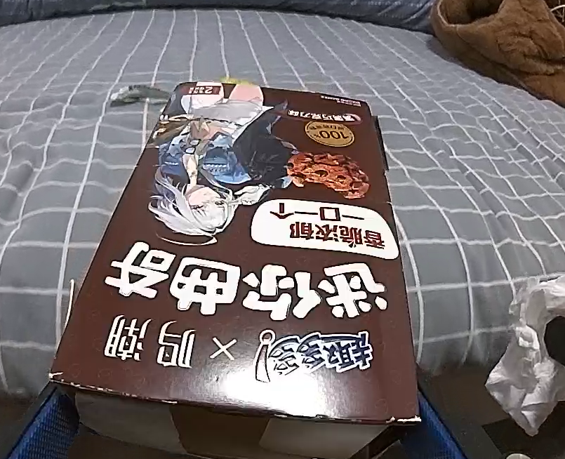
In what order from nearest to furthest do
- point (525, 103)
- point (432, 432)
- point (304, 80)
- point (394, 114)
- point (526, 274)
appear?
point (432, 432)
point (526, 274)
point (394, 114)
point (304, 80)
point (525, 103)

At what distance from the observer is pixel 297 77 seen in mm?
587

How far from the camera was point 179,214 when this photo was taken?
0.12 m

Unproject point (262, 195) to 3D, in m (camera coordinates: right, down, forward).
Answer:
(-0.006, -0.011, 0.135)

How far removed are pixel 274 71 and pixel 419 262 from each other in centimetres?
40.0

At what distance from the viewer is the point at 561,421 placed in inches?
28.66

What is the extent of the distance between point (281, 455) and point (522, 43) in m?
0.88

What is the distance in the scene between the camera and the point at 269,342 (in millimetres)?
99

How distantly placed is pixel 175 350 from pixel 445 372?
0.28 metres

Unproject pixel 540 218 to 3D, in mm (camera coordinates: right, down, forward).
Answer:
(264, -17, 386)

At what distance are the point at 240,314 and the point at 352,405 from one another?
0.04 m

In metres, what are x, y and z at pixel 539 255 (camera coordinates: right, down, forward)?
(0.233, 0.018, 0.341)

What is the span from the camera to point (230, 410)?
0.09 meters

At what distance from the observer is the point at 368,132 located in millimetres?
171

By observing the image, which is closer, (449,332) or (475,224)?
(449,332)

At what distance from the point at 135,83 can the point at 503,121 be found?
0.52 m

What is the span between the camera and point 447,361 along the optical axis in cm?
29.9

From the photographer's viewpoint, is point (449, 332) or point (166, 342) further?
point (449, 332)

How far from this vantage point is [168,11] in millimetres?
928

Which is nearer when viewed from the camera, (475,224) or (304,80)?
(475,224)

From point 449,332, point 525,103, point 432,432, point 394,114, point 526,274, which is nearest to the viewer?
point 432,432

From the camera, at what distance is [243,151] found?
15.0 cm

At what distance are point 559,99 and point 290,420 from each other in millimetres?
895
